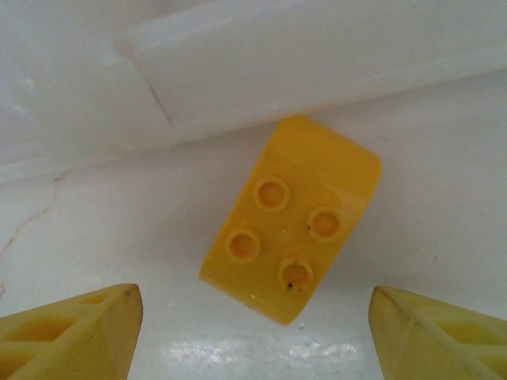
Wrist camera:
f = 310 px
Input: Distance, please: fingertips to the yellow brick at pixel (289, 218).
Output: About 2.9 centimeters.
